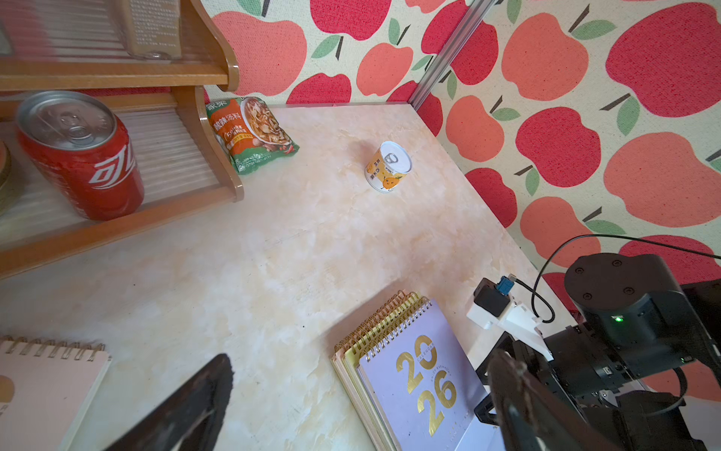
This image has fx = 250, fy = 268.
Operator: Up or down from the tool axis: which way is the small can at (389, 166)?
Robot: down
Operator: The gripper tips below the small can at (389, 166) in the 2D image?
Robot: yes
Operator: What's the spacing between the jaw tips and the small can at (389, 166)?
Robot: approx. 402 mm
